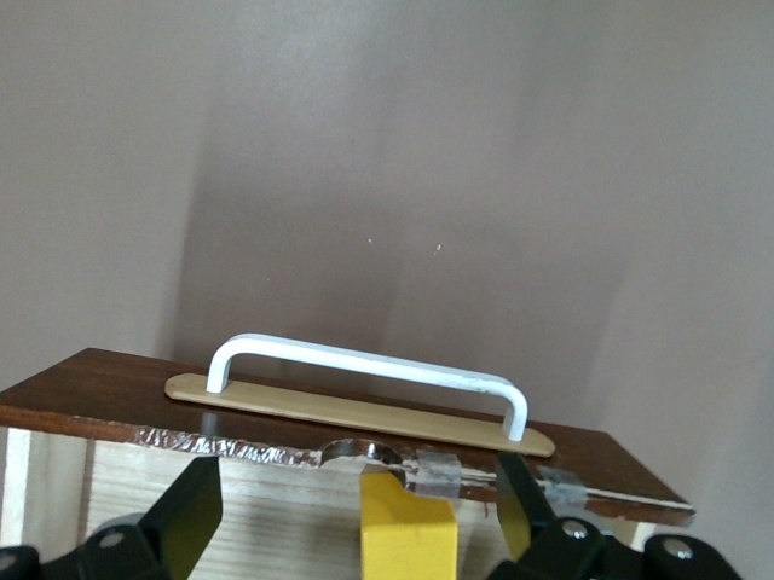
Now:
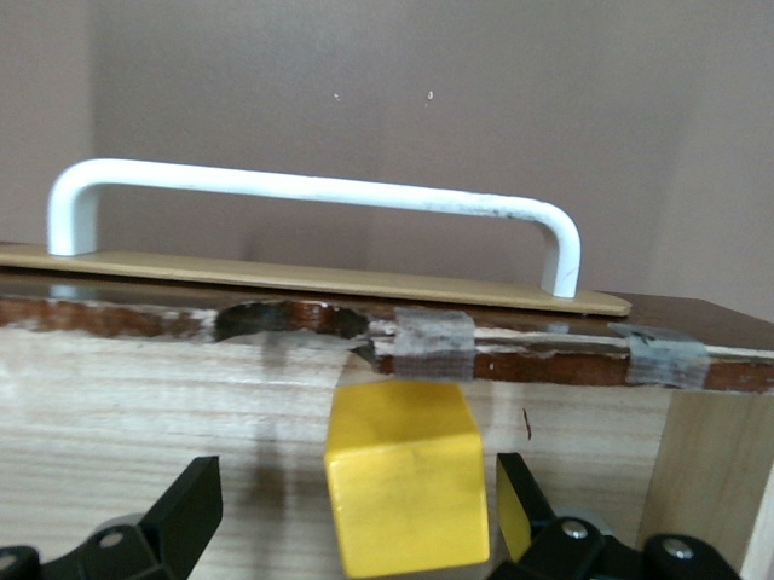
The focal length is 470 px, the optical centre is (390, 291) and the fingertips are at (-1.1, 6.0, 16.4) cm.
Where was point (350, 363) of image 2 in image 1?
[380, 468]
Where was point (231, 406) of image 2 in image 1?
[288, 480]
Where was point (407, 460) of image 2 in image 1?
[412, 535]
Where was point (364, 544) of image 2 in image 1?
out of view
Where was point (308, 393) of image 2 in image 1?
[342, 476]
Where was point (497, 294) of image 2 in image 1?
[474, 437]
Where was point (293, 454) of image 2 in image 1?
[325, 516]
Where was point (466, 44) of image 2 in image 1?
[468, 214]
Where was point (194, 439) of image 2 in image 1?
[258, 500]
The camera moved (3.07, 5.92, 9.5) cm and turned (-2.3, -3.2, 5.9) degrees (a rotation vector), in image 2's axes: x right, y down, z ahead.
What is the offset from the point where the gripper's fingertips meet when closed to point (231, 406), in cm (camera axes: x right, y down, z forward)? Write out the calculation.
In image 1: (288, 480)
Lens distortion: small
Without the rotation = (288, 480) rotated by (2.3, 3.2, -5.9) degrees = (335, 465)
Shift in x = 335 - 231 = 104 px
Pixels from centre = 335 - 390 = -55 px
Depth = (focal length * move right - pixels from centre * move ahead) / shift = (470 * 3.07 - (-55) * 9.5) / 104 = (1442.9 - (-522.5)) / 104 = 1965.4 / 104 = 18.9 cm
Right of the camera = (x - centre x) * depth / focal length = (231 - 390) * 18.9 / 470 = -6.4 cm
Down from the camera = (y - centre y) * depth / focal length = (406 - 291) * 18.9 / 470 = 4.6 cm
Offset = (right, down, depth) - fingertips = (-6.4, 4.6, 18.9) - (-1.1, 6.0, 16.4) = (-5.3, -1.4, 2.5) cm
Is that point where the fingertips would close? no
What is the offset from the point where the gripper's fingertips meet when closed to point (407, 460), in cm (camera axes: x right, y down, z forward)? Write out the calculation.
In image 1: (412, 535)
Lens distortion: small
Without the rotation = (412, 535) rotated by (2.3, 3.2, -5.9) degrees = (461, 508)
Shift in x = 461 - 407 = 54 px
Pixels from centre = 461 - 390 = 71 px
Depth = (focal length * move right - pixels from centre * move ahead) / shift = (470 * 3.07 - 71 * 9.5) / 54 = (1442.9 - 674.5) / 54 = 768.4 / 54 = 14.2 cm
Right of the camera = (x - centre x) * depth / focal length = (407 - 390) * 14.2 / 470 = 0.5 cm
Down from the camera = (y - centre y) * depth / focal length = (460 - 291) * 14.2 / 470 = 5.1 cm
Offset = (right, down, depth) - fingertips = (0.5, 5.1, 14.2) - (-1.1, 6.0, 16.4) = (1.6, -0.9, -2.2) cm
Is that point where the fingertips would close? maybe
